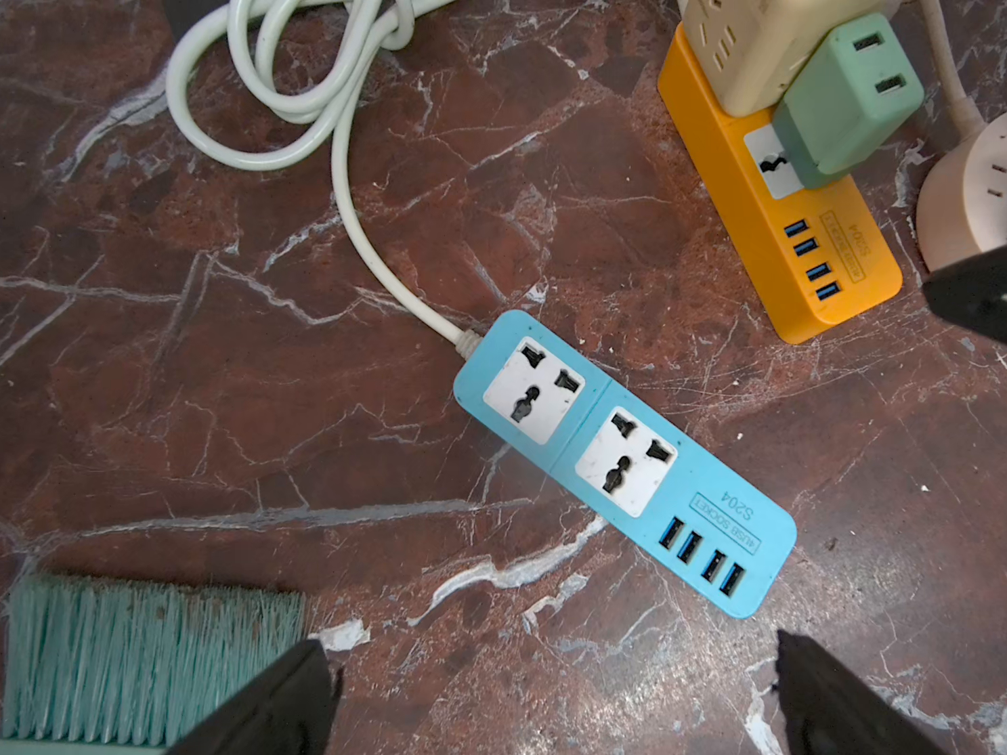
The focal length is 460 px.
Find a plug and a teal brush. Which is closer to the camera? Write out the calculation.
Plug: at (855, 94), depth ≈ 17.4 cm
Teal brush: at (129, 655), depth ≈ 19.7 cm
Comparison: 17.4 < 19.7
Closer: plug
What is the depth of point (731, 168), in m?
0.222
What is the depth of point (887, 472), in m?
0.232
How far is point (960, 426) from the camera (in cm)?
23.7
